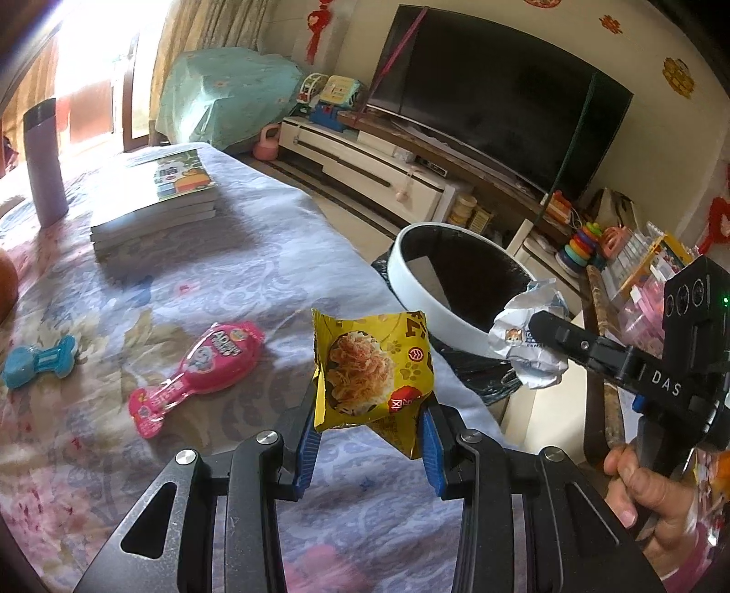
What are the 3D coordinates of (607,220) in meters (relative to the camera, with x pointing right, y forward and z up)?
(1.034, 0.893, 0.388)

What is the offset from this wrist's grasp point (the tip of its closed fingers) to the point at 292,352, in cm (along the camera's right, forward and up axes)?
(-5.3, 6.2, 0.5)

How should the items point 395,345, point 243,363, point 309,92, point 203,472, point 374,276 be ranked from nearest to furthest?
point 203,472 < point 395,345 < point 243,363 < point 374,276 < point 309,92

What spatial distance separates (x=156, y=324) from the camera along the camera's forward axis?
171 mm

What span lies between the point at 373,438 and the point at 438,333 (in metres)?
0.109

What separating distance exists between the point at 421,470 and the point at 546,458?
11.9cm

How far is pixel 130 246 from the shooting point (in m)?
0.217

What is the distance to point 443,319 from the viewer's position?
0.781 ft

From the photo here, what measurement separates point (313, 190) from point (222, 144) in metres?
0.626

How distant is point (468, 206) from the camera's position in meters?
1.083

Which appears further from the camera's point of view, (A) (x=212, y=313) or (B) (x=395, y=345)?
(A) (x=212, y=313)

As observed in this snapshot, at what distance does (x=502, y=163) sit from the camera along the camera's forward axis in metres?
1.025

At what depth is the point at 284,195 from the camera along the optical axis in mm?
340

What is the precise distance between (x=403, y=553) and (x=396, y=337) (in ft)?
0.433

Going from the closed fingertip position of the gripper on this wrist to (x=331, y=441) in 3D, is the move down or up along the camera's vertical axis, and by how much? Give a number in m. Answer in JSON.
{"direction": "down", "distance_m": 0.049}

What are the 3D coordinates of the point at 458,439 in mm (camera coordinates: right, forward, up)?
(26, 76, -38)

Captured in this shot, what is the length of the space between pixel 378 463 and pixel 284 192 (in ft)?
1.086

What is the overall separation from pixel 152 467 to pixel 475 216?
1.248m

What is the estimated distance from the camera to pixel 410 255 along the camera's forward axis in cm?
32.9

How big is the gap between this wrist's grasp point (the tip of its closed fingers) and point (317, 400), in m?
0.044

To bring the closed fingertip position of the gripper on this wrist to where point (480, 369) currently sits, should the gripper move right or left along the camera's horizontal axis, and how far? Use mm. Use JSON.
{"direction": "right", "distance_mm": 102}

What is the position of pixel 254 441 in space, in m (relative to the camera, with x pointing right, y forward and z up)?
(-0.034, 0.073, -0.039)

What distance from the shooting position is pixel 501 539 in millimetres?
40

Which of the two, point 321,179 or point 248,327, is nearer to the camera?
point 248,327

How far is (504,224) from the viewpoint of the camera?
3.784ft

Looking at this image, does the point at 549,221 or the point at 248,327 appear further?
the point at 549,221

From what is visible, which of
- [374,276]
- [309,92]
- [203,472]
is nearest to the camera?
[203,472]
